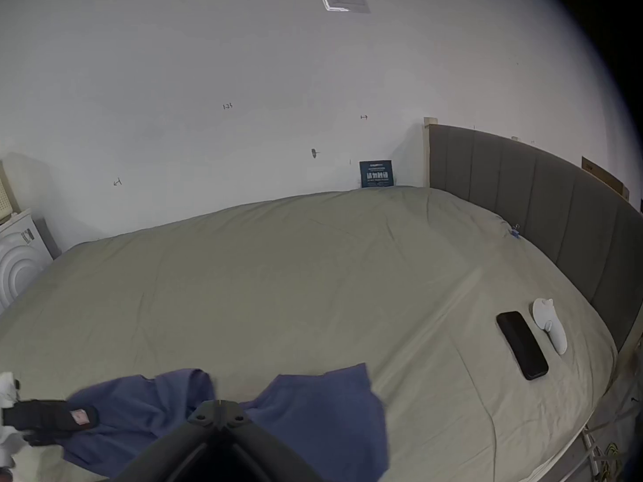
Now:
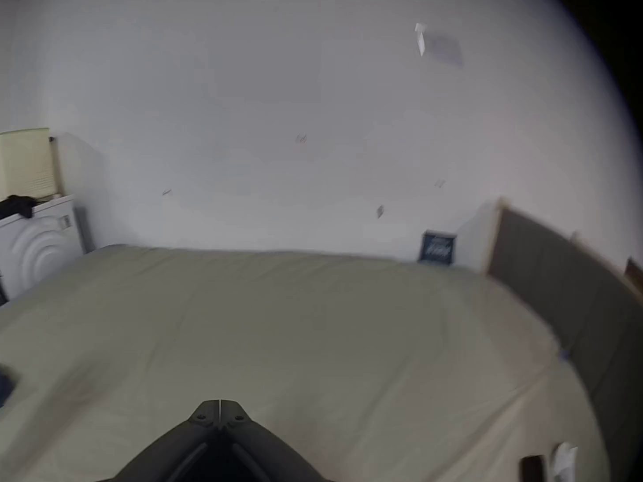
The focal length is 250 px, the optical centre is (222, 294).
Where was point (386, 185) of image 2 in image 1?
[314, 128]
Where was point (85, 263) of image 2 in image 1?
[56, 267]
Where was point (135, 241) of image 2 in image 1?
[97, 236]
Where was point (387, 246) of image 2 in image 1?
[327, 182]
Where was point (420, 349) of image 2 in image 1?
[367, 249]
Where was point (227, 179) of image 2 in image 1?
[168, 156]
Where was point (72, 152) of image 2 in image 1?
[19, 169]
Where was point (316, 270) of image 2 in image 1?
[265, 213]
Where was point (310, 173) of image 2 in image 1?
[242, 133]
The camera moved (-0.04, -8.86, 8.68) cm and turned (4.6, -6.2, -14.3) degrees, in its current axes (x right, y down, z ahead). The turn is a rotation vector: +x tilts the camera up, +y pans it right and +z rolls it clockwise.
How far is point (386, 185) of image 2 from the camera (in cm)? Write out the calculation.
In image 1: (314, 128)
Lens distortion: too large to triangulate
Estimated depth: about 81.4 cm
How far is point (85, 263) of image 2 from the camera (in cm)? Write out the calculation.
In image 1: (56, 267)
Lens distortion: too large to triangulate
Estimated depth: about 108.6 cm
